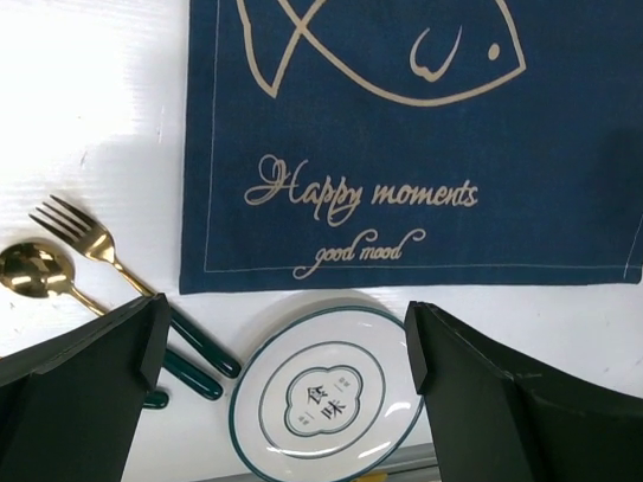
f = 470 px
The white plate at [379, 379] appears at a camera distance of 16.6 inches.
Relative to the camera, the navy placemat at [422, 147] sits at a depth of 14.6 inches.
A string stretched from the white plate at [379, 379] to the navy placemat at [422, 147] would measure 8.1 inches.
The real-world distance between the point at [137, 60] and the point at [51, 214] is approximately 4.5 inches.
